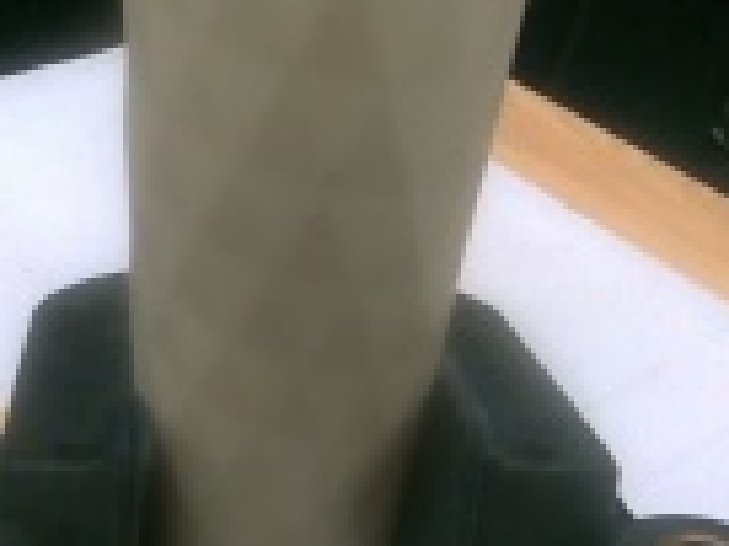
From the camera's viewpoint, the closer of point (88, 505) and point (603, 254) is point (88, 505).
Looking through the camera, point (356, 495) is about 0.088 metres away.
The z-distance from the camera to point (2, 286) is 0.375 metres.
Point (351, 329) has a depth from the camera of 0.079 metres.
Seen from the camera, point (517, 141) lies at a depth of 0.553 metres.
